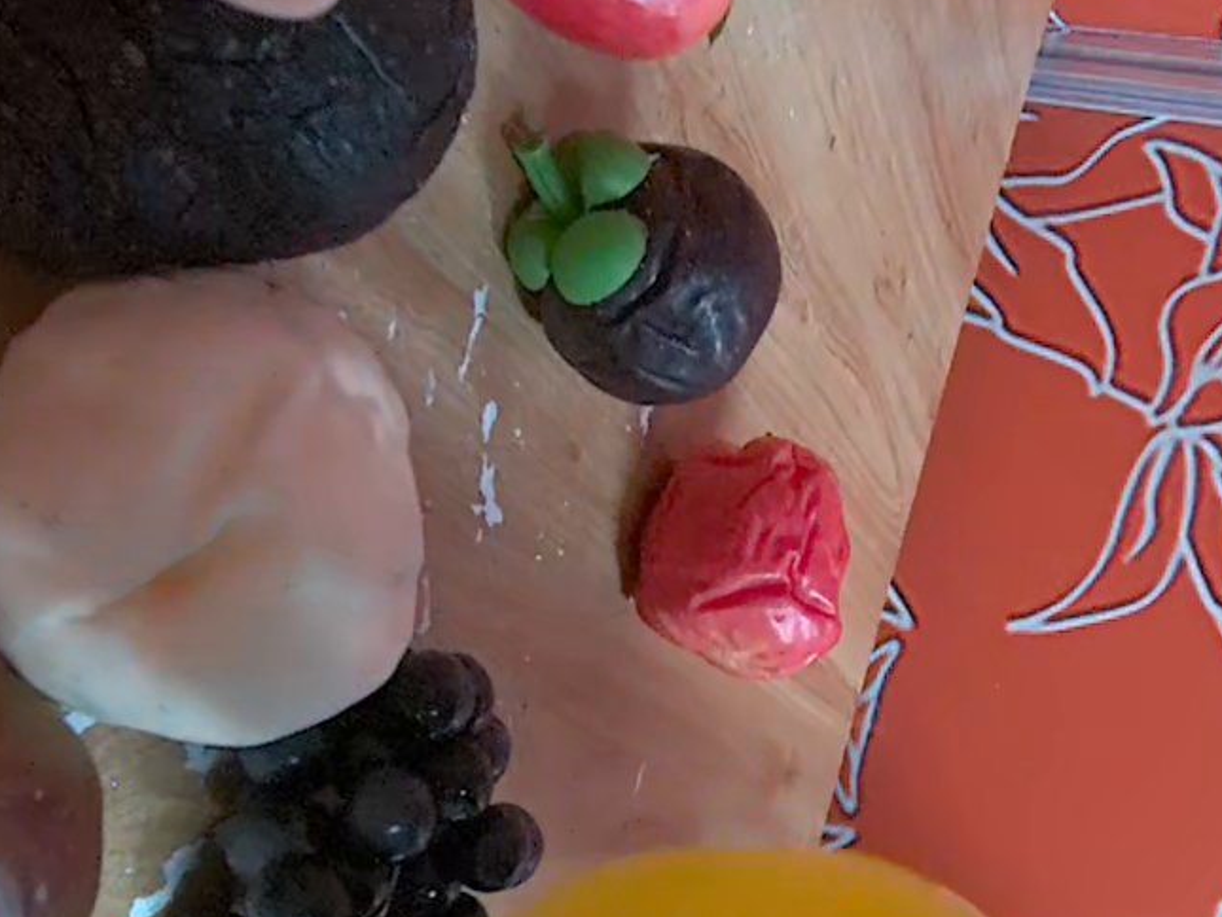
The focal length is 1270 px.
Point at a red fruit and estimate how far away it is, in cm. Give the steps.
Pixel: (747, 544)
Edges: (637, 541), (847, 569)
Span in pixels = √((847 − 637)² + (569 − 541)²) = 212 px
Actual span ≈ 6.8 cm
Distance from the camera = focal length × actual span ÷ span in pixels = 1270 × 6.8 ÷ 212 = 40.7 cm
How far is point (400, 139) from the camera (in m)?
0.188
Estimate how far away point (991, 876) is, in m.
0.788
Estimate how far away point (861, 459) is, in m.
0.654
